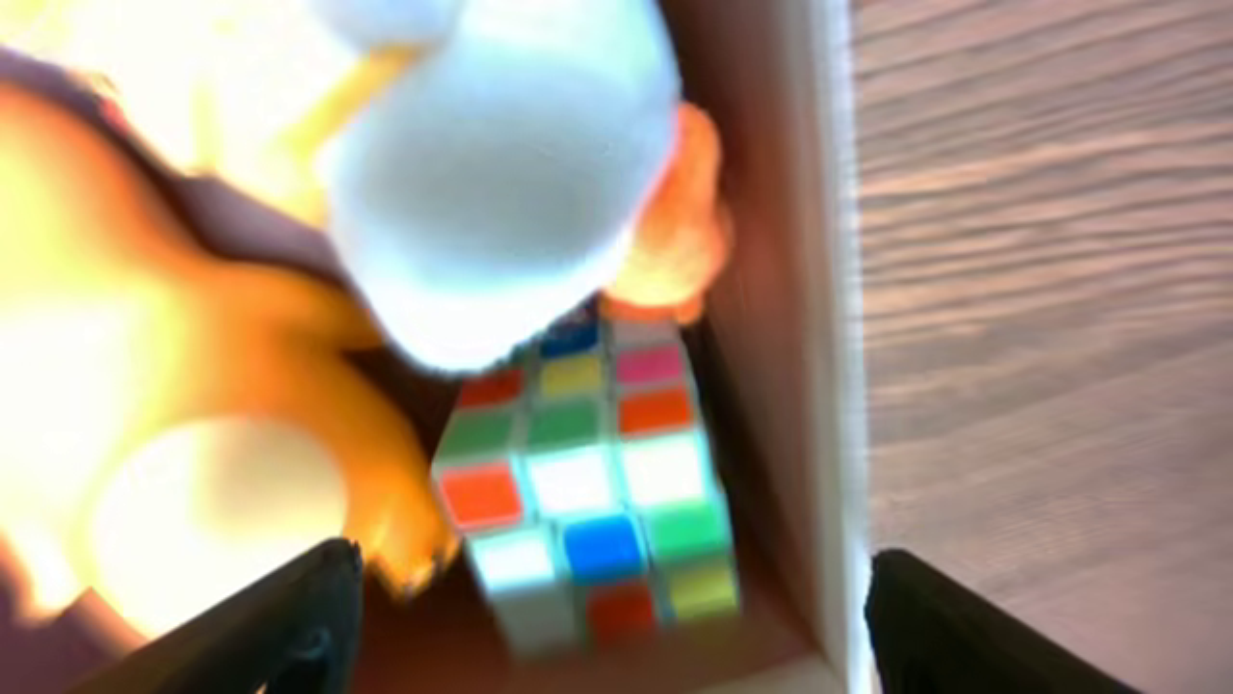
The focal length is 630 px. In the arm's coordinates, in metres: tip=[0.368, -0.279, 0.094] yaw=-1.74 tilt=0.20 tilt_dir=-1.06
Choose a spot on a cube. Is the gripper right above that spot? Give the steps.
Cube: pixel (588, 482)
Where the gripper would land: (588, 458)
Offset right in the image ≈ 0.000 m
Offset up in the image ≈ -0.006 m
Image right, in the arm's axes = (cos(yaw), sin(yaw)) = (cos(-1.74), sin(-1.74)) = (-0.168, -0.986)
Image up, in the arm's axes = (-sin(yaw), cos(yaw)) = (0.986, -0.168)
Move = offset right × image right + offset up × image up = 0.000 × (-0.168, -0.986) + (-0.006) × (0.986, -0.168) = (-0.006, 0.001) m
Goal = tip + move = (0.368, -0.279) + (-0.006, 0.001) = (0.362, -0.278) m
Distance to move = √((-0.006)² + 0.001²) = 0.006 m
Lined up (within 0.02 m)? 0.006 < 0.02, so yes
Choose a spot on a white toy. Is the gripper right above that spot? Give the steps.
White toy: pixel (503, 174)
Where the gripper would land: (588, 458)
Offset right in the image ≈ -0.015 m
Offset up in the image ≈ 0.056 m
Image right, in the arm's axes = (cos(yaw), sin(yaw)) = (cos(-1.74), sin(-1.74)) = (-0.168, -0.986)
Image up, in the arm's axes = (-sin(yaw), cos(yaw)) = (0.986, -0.168)
Move = offset right × image right + offset up × image up = -0.015 × (-0.168, -0.986) + 0.056 × (0.986, -0.168) = (0.058, 0.005) m
Goal = tip + move = (0.368, -0.279) + (0.058, 0.005) = (0.426, -0.274) m
Distance to move = √(0.058² + 0.005²) = 0.058 m
Lined up (within 0.02 m)? 0.058 ≥ 0.02, so no
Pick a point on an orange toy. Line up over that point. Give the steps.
Orange toy: pixel (174, 444)
Where the gripper would land: (588, 458)
Offset right in the image ≈ -0.078 m
Offset up in the image ≈ 0.007 m
Image right, in the arm's axes = (cos(yaw), sin(yaw)) = (cos(-1.74), sin(-1.74)) = (-0.168, -0.986)
Image up, in the arm's axes = (-sin(yaw), cos(yaw)) = (0.986, -0.168)
Move = offset right × image right + offset up × image up = -0.078 × (-0.168, -0.986) + 0.007 × (0.986, -0.168) = (0.020, 0.076) m
Goal = tip + move = (0.368, -0.279) + (0.020, 0.076) = (0.388, -0.203) m
Distance to move = √(0.020² + 0.076²) = 0.079 m
Already lined up (within 0.02 m)? 0.079 ≥ 0.02, so no
